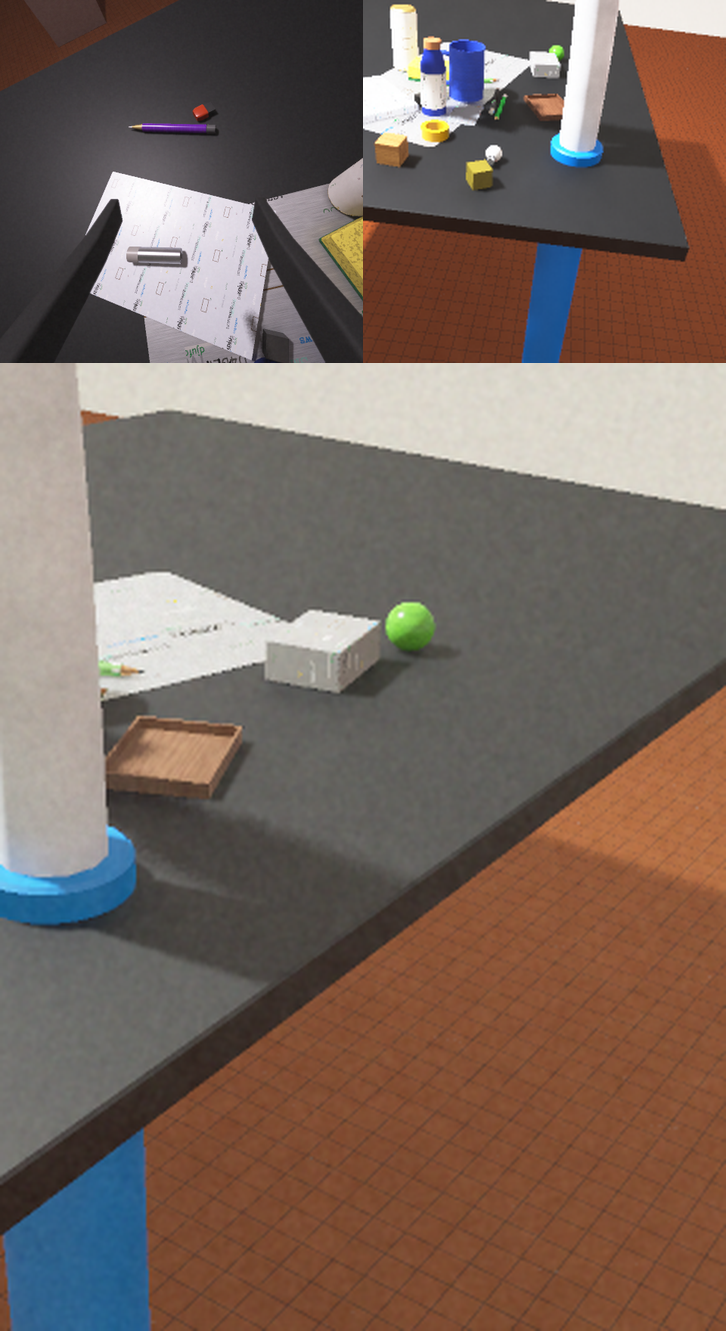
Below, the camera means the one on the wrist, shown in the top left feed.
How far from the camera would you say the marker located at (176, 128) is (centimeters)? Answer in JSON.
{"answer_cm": 33.1}
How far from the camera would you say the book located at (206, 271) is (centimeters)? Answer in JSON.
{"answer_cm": 25.0}
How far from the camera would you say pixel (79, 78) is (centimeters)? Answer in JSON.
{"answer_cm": 42.3}
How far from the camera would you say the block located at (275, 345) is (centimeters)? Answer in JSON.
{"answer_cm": 21.0}
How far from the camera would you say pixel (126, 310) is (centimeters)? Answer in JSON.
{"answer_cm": 26.1}
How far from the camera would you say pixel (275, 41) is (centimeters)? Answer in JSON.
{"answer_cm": 37.9}
